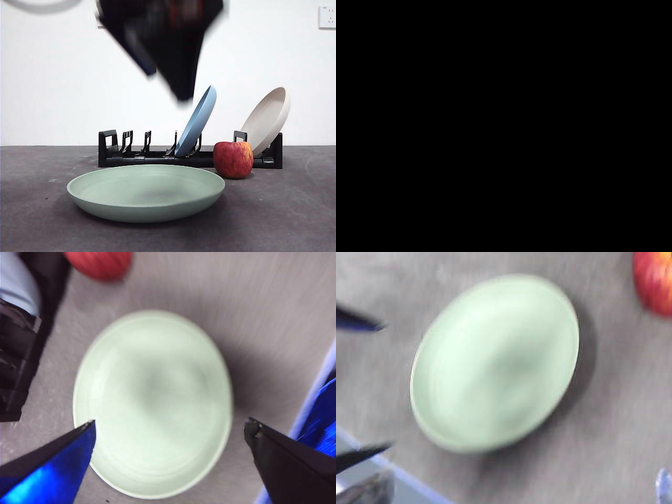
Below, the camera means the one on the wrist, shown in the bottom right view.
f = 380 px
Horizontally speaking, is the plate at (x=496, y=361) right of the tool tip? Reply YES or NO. NO
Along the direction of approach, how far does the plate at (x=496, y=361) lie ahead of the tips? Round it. 31 cm forward.
